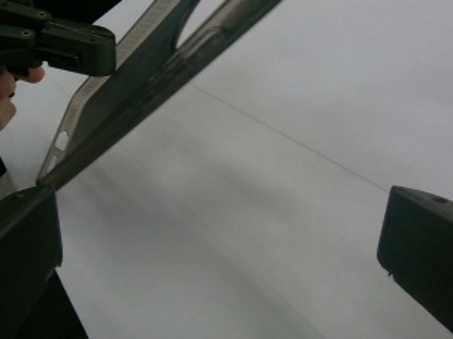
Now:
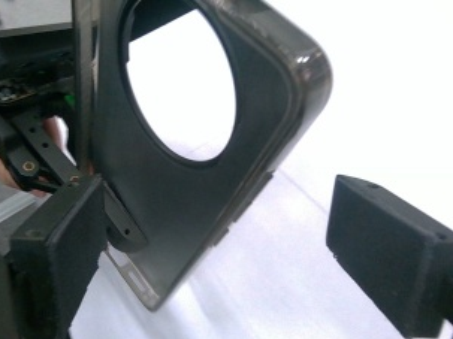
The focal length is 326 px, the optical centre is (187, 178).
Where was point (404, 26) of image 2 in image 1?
out of view
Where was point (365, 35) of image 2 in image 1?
out of view
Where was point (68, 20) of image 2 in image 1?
out of view
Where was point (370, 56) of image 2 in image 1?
out of view
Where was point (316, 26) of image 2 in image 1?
out of view
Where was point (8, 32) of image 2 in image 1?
out of view
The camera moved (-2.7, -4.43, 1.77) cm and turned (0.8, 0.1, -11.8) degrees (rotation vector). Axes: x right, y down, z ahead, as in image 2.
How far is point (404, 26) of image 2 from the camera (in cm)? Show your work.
Same point in image 1: out of view, so can't triangulate
Depth by eye: about 34.3 cm
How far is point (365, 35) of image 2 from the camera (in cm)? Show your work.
Same point in image 1: out of view, so can't triangulate
Depth by eye: about 35.0 cm
